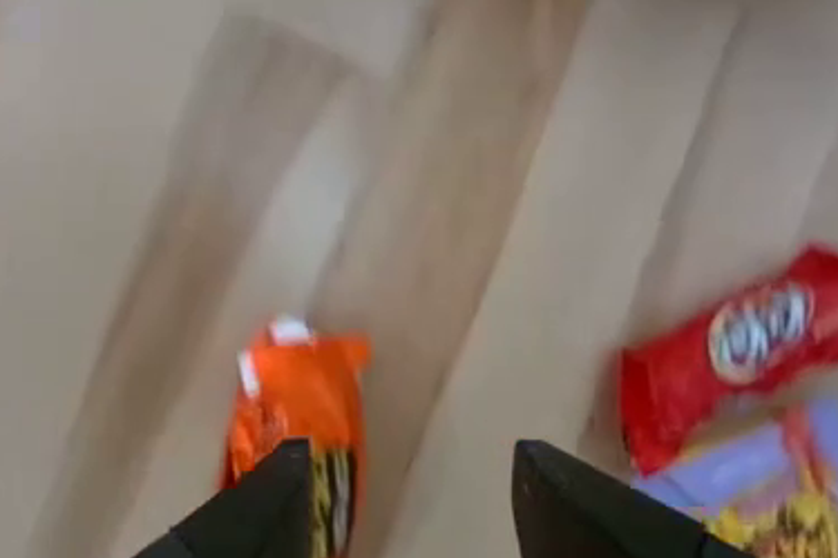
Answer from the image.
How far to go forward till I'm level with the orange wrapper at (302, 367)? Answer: Roughly 2.3 in ahead of the tips.
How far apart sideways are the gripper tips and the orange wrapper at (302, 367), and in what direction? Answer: 0.8 in to the left, roughly.
